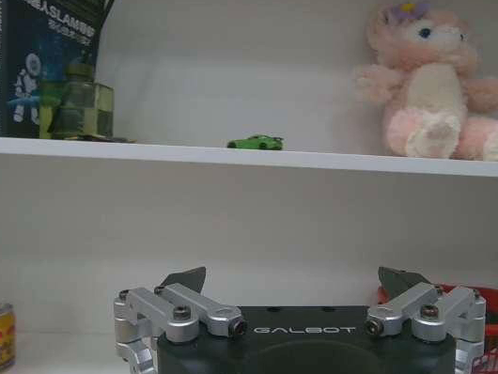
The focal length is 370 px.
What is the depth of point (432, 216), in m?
0.696
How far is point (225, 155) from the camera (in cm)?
43.1
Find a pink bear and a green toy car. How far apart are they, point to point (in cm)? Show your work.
Pink bear: pixel (427, 90), depth ≈ 55.7 cm
Green toy car: pixel (256, 142), depth ≈ 51.6 cm
Gap across the image ≈ 27.0 cm
Depth gap = 55.7 − 51.6 = 4.1 cm
Distance = √(gap across the image² + depth gap²) = √(27.0² + 4.1²) = 27.3 cm
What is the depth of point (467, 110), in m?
0.571
